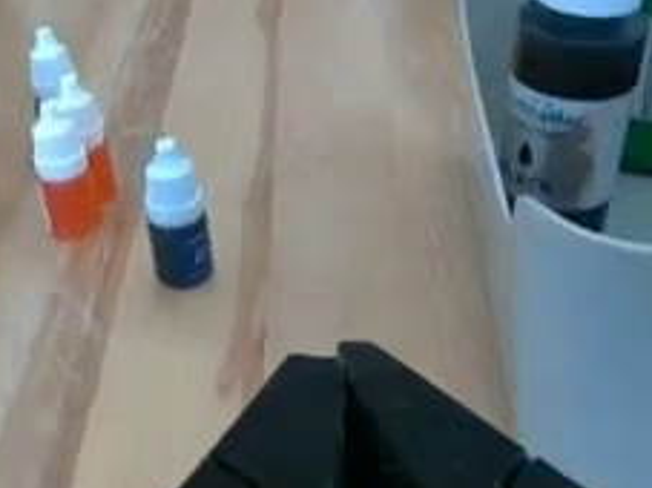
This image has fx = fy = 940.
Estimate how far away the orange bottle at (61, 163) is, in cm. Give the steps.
True span ~ 4.6 cm
Endpoints: (47, 104), (79, 235)
Span in pixels = sqrt((79 - 47)**2 + (235 - 104)**2) = 135 px
Depth = focal length * true span / span in pixels = 940 * 4.6 / 135 = 32.0 cm
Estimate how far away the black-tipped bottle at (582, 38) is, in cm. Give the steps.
True span ~ 3.3 cm
Endpoints: (518, 27), (642, 49)
Span in pixels = sqrt((642 - 518)**2 + (49 - 27)**2) = 126 px
Depth = focal length * true span / span in pixels = 940 * 3.3 / 126 = 24.6 cm
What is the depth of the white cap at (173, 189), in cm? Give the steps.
True span ~ 2.7 cm
Endpoints: (173, 139), (173, 228)
Span in pixels = 228 - 139 = 89 px
Depth = focal length * true span / span in pixels = 940 * 2.7 / 89 = 28.5 cm
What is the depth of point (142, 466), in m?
0.239
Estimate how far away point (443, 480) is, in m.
0.071
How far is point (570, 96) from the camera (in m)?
0.252
